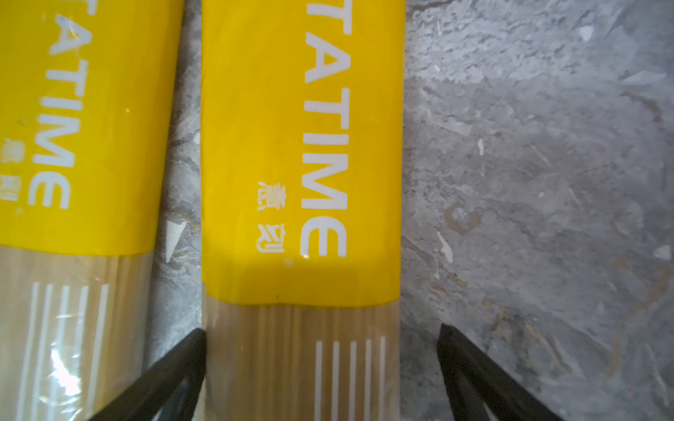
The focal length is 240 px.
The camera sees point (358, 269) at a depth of 0.075 m.
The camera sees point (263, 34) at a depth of 0.076 m.
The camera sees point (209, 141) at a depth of 0.081 m.
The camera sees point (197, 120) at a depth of 0.106 m.
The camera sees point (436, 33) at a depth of 0.101 m.
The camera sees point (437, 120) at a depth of 0.100 m.
